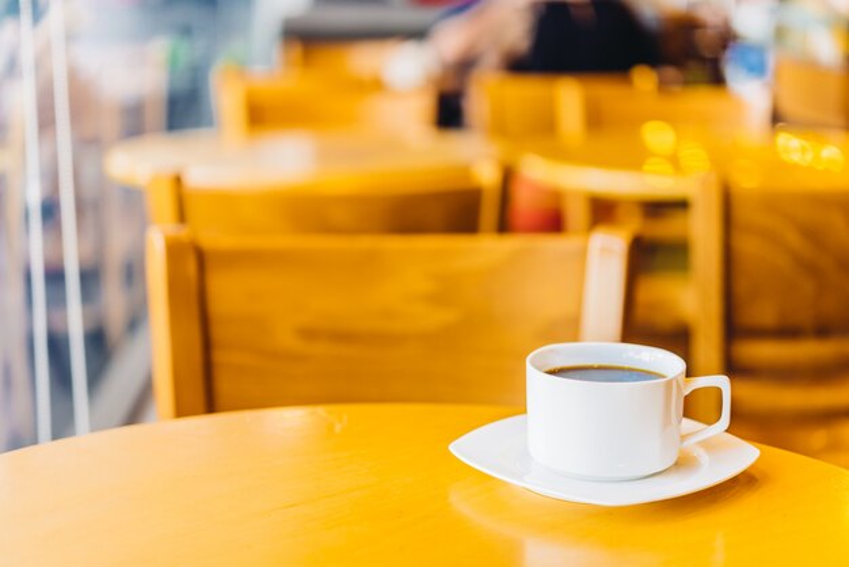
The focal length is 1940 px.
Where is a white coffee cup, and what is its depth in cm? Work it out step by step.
Location: (613, 411)
Edges: (529, 411), (730, 408)
Apparent size = √((730 - 529)² + (411 - 408)²) = 201 px
True size ≈ 10.5 cm
Depth = focal length × true size / apparent size = 1940 × 10.5 / 201 = 101.3 cm
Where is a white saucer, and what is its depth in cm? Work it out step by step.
Location: (544, 480)
Edges: (449, 448), (747, 467)
Apparent size = √((747 - 449)² + (467 - 448)²) = 299 px
True size ≈ 16.0 cm
Depth = focal length × true size / apparent size = 1940 × 16.0 / 299 = 103.8 cm
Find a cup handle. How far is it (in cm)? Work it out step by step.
Location: (724, 413)
Edges: (703, 440), (715, 376)
Apparent size = √((715 - 703)² + (440 - 376)²) = 65 px
True size ≈ 3.5 cm
Depth = focal length × true size / apparent size = 1940 × 3.5 / 65 = 104.5 cm
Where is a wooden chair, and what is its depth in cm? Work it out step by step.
Location: (368, 316)
Edges: (152, 328), (624, 296)
Apparent size = √((624 - 152)² + (328 - 296)²) = 473 px
True size ≈ 35.9 cm
Depth = focal length × true size / apparent size = 1940 × 35.9 / 473 = 147.2 cm
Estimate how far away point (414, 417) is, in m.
1.145
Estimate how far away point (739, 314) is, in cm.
187.8
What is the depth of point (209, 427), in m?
1.129
